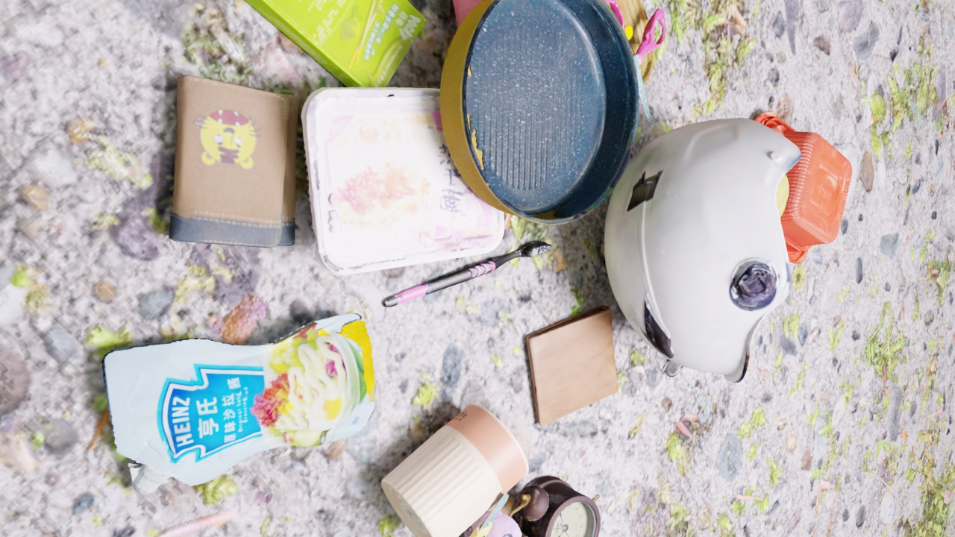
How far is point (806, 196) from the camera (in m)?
0.86
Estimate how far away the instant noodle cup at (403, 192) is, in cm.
55.4
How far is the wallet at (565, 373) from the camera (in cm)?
72.6
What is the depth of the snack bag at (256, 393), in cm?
51.4
